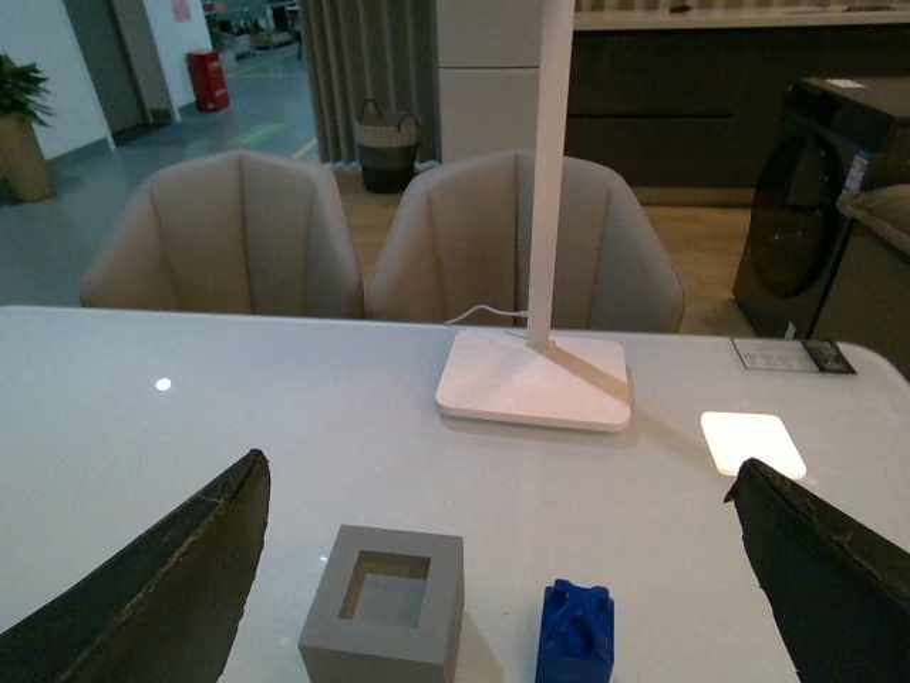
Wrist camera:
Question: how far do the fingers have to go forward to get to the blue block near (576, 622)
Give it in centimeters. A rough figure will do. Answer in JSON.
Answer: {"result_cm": 14}

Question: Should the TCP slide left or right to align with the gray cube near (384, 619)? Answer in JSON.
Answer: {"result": "left"}

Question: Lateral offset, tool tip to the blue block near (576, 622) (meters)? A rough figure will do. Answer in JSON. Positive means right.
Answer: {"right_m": 0.07}

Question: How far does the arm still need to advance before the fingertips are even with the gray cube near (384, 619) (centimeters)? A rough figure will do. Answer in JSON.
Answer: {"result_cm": 15}

